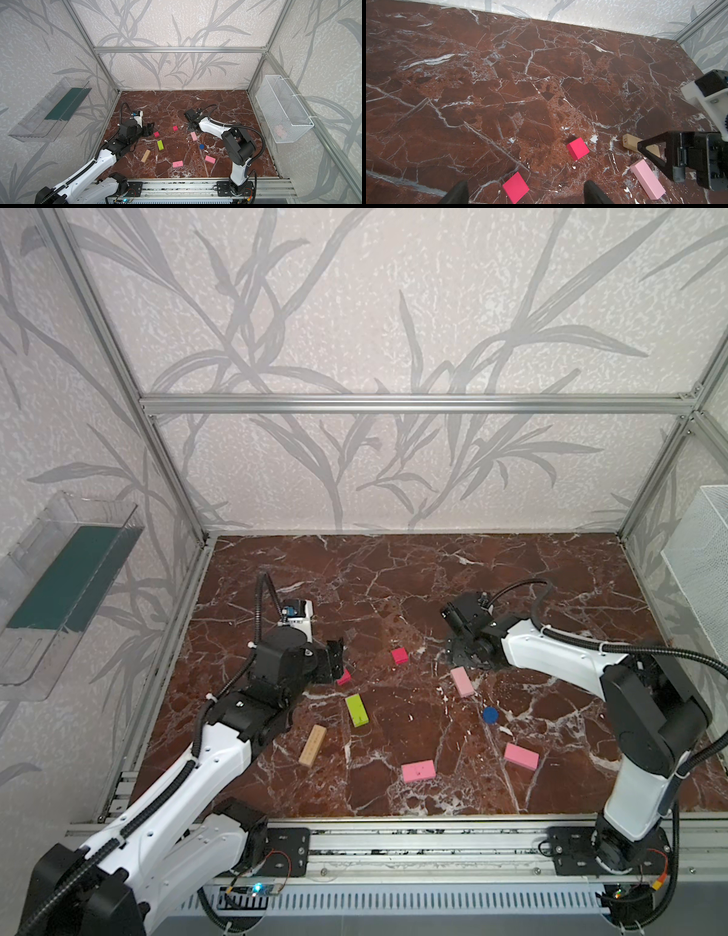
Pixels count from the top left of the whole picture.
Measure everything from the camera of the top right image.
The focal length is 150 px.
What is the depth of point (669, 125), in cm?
38.4
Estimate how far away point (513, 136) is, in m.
0.28
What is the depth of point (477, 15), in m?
0.42
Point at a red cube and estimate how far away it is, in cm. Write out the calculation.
Position in the image: (515, 187)
Opposite edges: (507, 193), (525, 182)
Size in the image = √((525 - 507)² + (193 - 182)²) = 21 px
Actual size ≈ 3.0 cm
Distance from the camera = focal length · actual size / size in the image = 150 · 3.0 / 21 = 21.4 cm
